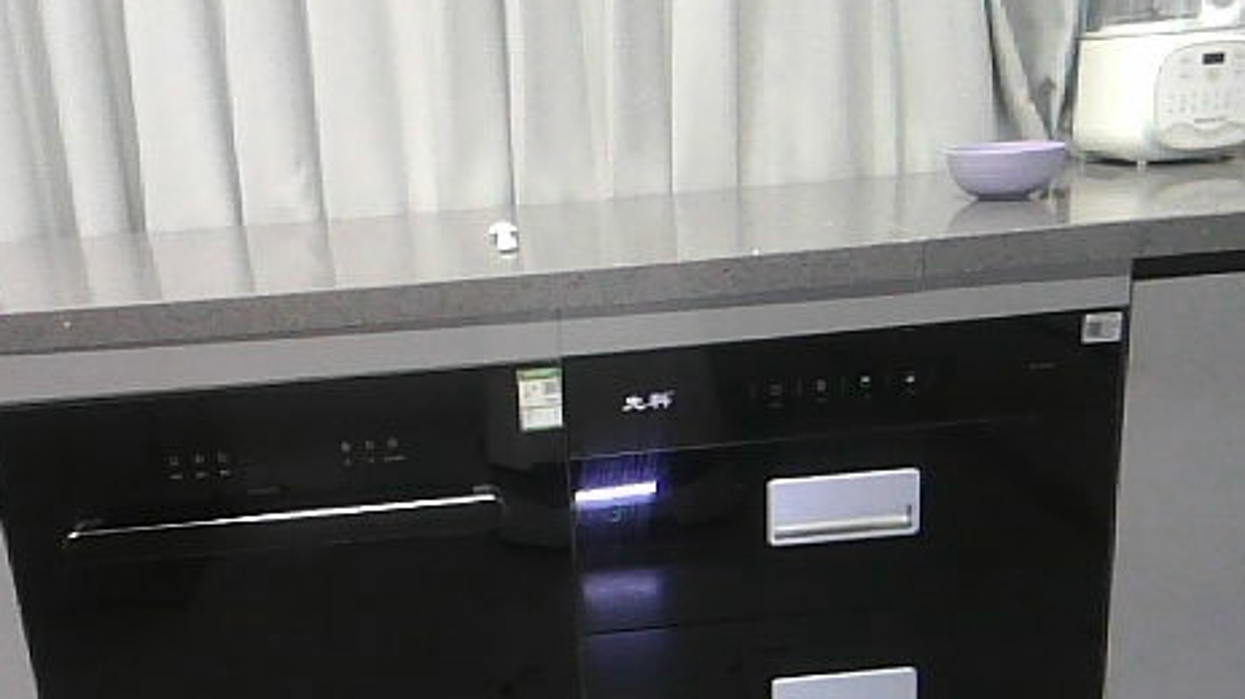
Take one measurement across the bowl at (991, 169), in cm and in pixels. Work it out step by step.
Physical size: about 12.5 cm
Edge pixels: (950, 169), (1060, 169)
Size in pixels = 1060 - 950 = 110 px
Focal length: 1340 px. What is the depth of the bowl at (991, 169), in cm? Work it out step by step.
Distance from the camera = focal length * physical size / size in pixels = 1340 * 12.5 / 110 = 152.3 cm
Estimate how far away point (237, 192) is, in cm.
190.9
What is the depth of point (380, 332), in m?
1.335
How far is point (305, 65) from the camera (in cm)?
185.4
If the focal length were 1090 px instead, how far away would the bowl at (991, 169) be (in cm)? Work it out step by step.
Distance from the camera = focal length * physical size / size in pixels = 1090 * 12.5 / 110 = 123.9 cm
